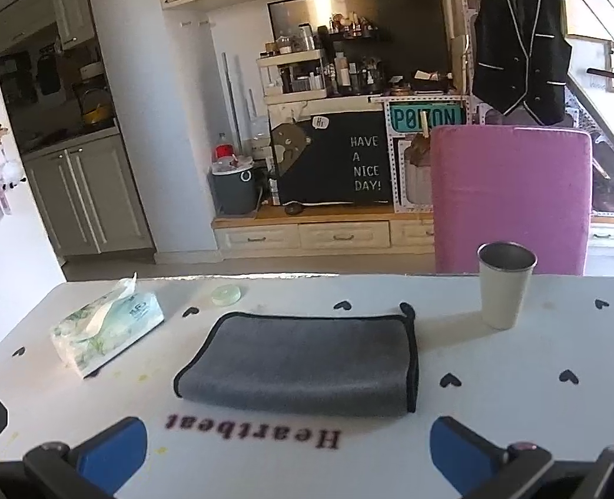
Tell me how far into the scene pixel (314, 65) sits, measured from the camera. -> Somewhere near 209.5 centimeters.
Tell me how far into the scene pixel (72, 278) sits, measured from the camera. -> Somewhere near 269.2 centimeters.
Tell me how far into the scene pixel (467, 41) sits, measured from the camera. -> Somewhere near 171.2 centimeters.
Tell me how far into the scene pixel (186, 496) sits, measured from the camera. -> Somewhere near 39.1 centimeters.
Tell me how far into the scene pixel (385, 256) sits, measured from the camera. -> Somewhere near 227.0 centimeters.
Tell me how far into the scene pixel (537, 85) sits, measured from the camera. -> Somewhere near 166.3 centimeters.
